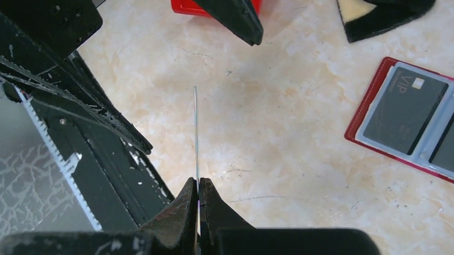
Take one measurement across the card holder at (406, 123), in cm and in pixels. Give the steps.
True size ≈ 10.1 cm
Edges: (402, 161), (438, 74)
Size in pixels = √((438 − 402)² + (161 − 74)²) = 94 px
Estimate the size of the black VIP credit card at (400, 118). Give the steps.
True size ≈ 8.5 cm
Edges: (386, 145), (423, 75)
Size in pixels = √((423 − 386)² + (145 − 75)²) = 79 px
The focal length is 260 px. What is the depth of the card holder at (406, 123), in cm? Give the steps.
Depth = focal length × true size ÷ size in pixels = 260 × 10.1 ÷ 94 = 27.9 cm
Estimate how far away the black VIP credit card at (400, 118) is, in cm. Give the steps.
Depth = focal length × true size ÷ size in pixels = 260 × 8.5 ÷ 79 = 28.0 cm
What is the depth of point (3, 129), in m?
0.461
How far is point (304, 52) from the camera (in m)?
0.326
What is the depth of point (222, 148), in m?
0.350
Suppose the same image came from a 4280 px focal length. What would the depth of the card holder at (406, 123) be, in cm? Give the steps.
Depth = focal length × true size ÷ size in pixels = 4280 × 10.1 ÷ 94 = 459.9 cm
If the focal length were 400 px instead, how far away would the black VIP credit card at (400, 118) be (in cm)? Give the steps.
Depth = focal length × true size ÷ size in pixels = 400 × 8.5 ÷ 79 = 43.0 cm
